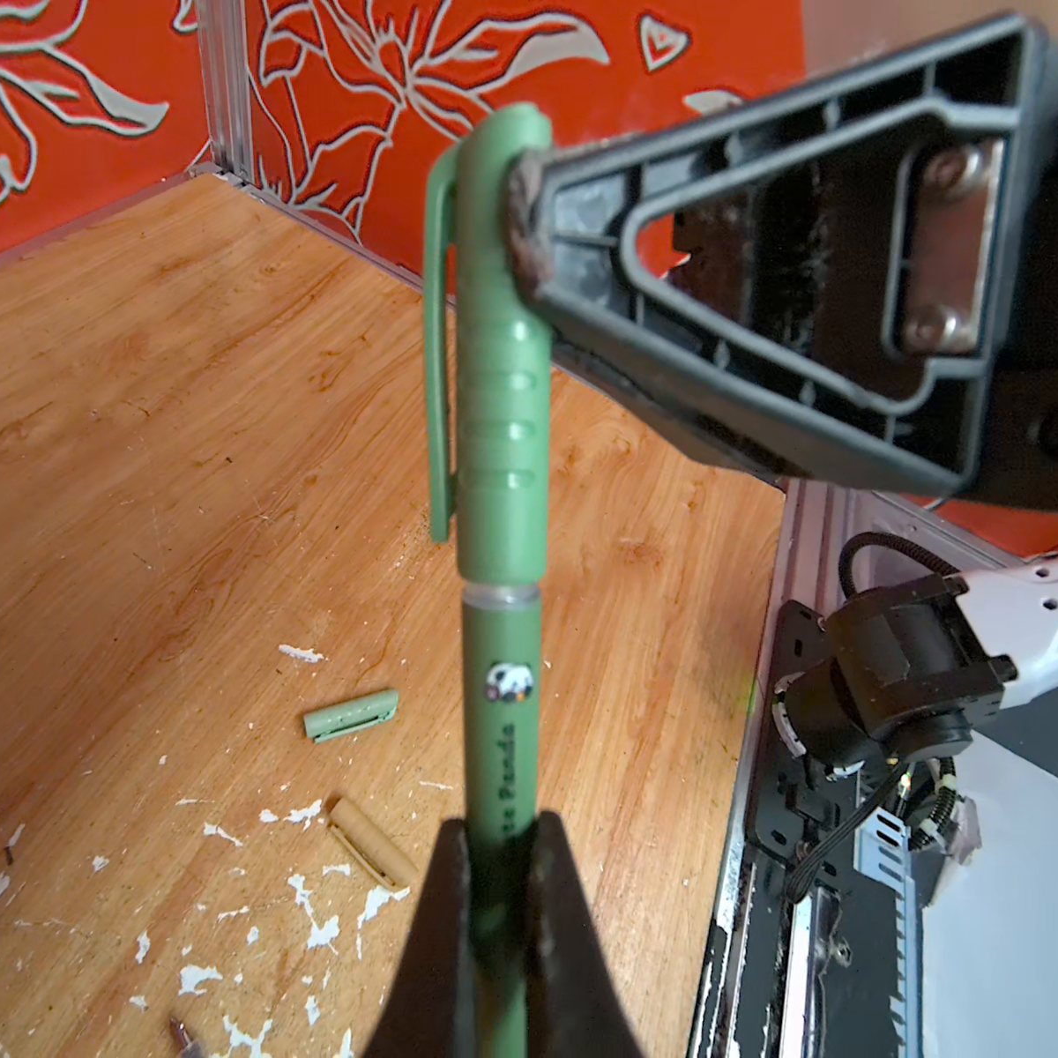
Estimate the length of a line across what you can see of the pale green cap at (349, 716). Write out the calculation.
Actual size ~ 5.8 cm
Opposite edges: (304, 731), (398, 701)
Size in pixels = sqrt((398 - 304)**2 + (731 - 701)**2) = 99 px
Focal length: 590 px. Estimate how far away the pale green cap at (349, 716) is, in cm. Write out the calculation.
Distance = focal length * actual size / size in pixels = 590 * 5.8 / 99 = 34.6 cm
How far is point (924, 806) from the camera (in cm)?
43.2
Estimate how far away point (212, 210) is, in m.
0.628
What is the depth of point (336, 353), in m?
0.552
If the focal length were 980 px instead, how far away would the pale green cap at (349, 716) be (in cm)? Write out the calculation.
Distance = focal length * actual size / size in pixels = 980 * 5.8 / 99 = 57.4 cm
